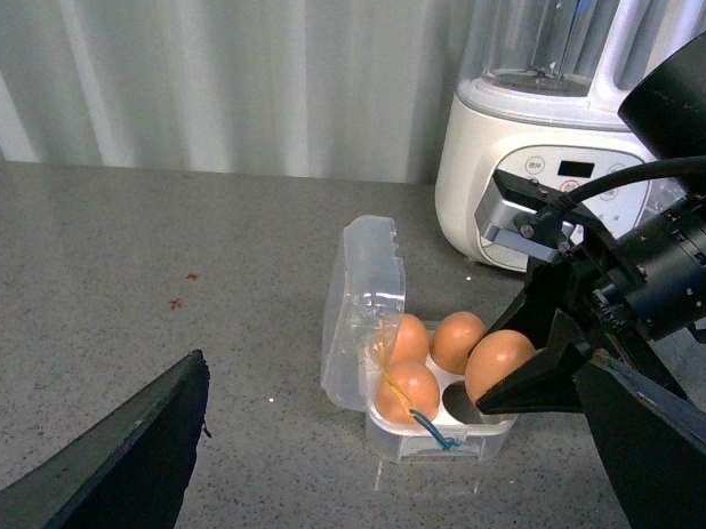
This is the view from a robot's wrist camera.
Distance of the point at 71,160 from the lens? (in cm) 71.4
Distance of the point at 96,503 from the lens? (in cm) 6.2
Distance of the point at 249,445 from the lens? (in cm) 29.8
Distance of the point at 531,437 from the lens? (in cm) 31.5
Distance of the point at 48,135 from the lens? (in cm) 69.4
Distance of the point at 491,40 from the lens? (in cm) 46.4
